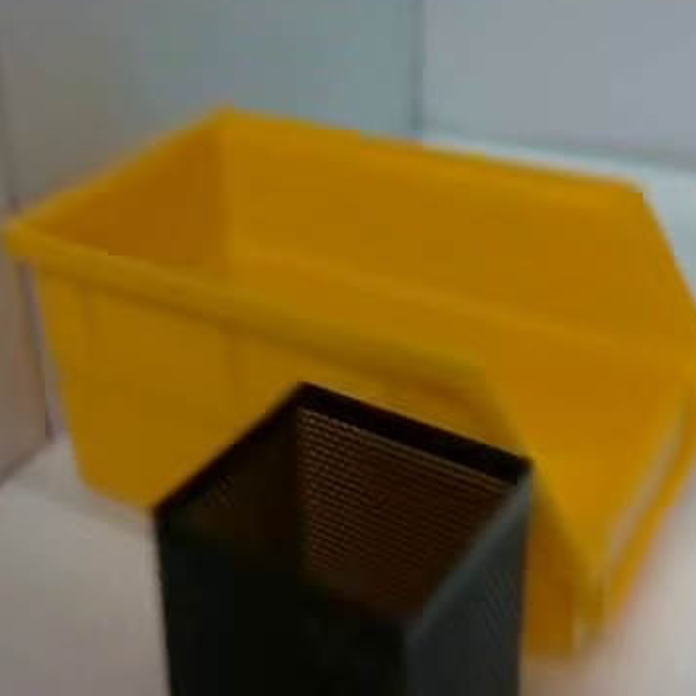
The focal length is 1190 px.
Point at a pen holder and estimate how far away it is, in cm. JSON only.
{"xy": [352, 567], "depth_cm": 35.0}
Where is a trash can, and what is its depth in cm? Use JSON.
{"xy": [392, 313], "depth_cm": 49.5}
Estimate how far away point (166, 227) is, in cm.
48.9
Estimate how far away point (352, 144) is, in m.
0.477
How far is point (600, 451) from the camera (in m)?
0.462
